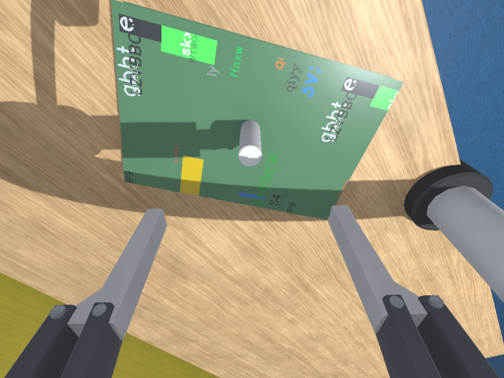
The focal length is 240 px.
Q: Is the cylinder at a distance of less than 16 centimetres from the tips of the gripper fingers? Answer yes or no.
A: yes
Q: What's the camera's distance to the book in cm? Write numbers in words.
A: twenty-one centimetres
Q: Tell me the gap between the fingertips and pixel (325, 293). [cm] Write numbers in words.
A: thirty-six centimetres
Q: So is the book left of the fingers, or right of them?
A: left
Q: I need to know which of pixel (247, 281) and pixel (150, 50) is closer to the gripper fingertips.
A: pixel (150, 50)
